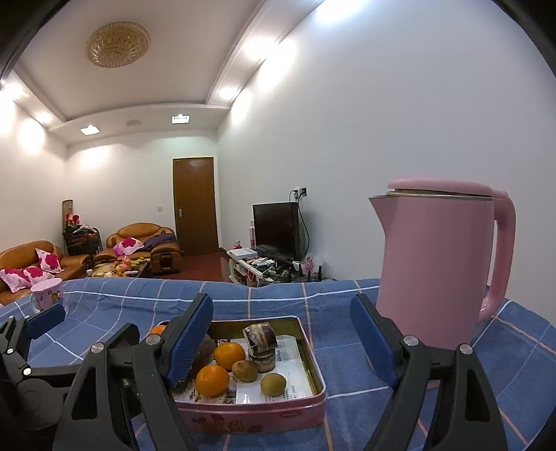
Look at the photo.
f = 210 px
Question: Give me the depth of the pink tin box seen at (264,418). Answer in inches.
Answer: Approximately 5.0 in.

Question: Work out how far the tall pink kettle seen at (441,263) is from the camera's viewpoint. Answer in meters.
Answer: Approximately 0.134 m.

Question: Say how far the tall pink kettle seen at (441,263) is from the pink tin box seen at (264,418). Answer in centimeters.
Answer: Approximately 19.1 cm.

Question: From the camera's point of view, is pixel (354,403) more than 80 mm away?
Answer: Yes.

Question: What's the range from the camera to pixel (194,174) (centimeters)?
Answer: Approximately 410.2 cm.

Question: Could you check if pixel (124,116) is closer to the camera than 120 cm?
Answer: No.

